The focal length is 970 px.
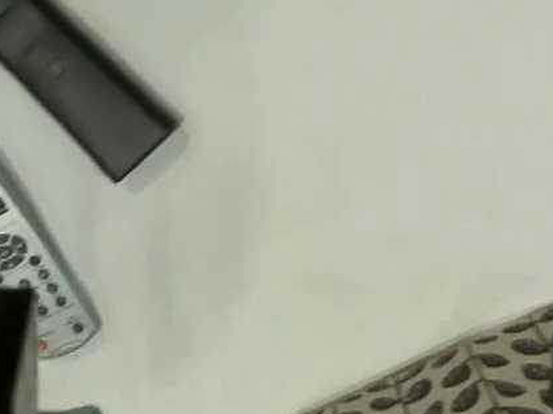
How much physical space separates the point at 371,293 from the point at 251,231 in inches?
3.25

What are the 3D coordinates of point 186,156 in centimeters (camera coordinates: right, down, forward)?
(-5.5, -3.1, 58.5)

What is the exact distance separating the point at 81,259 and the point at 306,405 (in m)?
0.171

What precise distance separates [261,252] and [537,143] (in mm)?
170

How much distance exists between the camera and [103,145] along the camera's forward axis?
562 mm

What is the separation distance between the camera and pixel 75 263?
1.970ft

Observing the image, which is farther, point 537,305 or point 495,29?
point 537,305

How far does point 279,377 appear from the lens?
2.037 feet

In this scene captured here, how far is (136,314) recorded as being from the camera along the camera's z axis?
610 mm

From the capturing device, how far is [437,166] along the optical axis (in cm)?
59.4

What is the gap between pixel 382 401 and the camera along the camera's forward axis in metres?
0.599

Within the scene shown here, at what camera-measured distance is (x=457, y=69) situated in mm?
581

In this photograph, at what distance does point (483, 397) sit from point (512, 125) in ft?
0.514

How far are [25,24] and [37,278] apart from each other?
0.513 feet

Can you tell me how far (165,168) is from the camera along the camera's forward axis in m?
0.587

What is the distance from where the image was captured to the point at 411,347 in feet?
2.029

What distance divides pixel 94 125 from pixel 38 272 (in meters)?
0.100

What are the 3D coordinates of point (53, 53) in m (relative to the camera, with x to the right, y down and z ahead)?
(-0.129, -0.090, 0.550)

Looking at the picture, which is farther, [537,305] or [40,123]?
[537,305]

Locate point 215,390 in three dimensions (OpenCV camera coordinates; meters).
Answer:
(-0.040, 0.118, 0.623)

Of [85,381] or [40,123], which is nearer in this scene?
[40,123]
